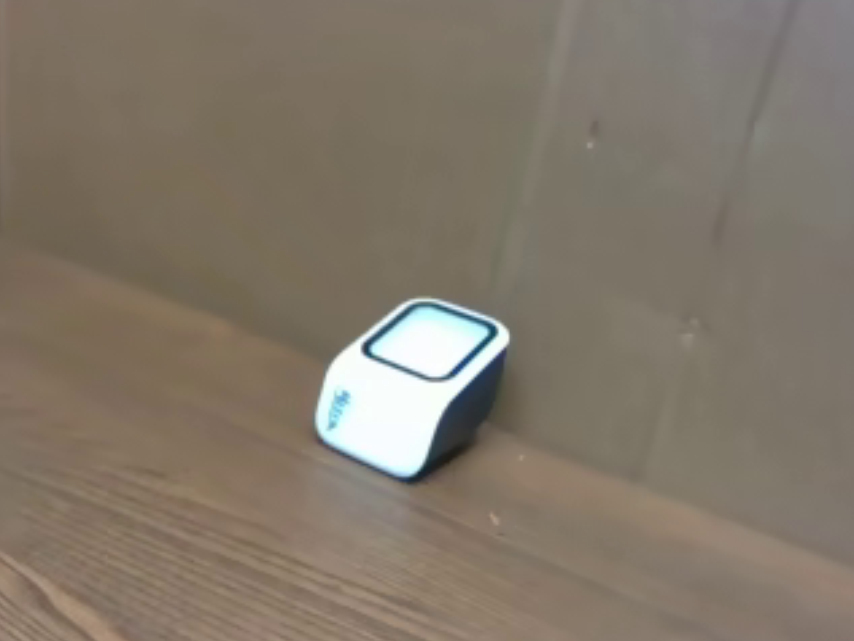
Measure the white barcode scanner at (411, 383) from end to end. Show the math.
Actual span ≈ 11.2 cm
Opposite edges: (341, 354), (487, 416)
Span in the image = √((487 − 341)² + (416 − 354)²) = 159 px
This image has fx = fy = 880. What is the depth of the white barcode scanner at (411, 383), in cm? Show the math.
Distance from the camera = focal length × actual span / span in the image = 880 × 11.2 / 159 = 62.0 cm
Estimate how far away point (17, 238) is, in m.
1.026
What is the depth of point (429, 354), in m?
0.592
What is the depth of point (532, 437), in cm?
67.8
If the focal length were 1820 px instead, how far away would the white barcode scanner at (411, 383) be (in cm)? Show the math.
Distance from the camera = focal length × actual span / span in the image = 1820 × 11.2 / 159 = 128.2 cm
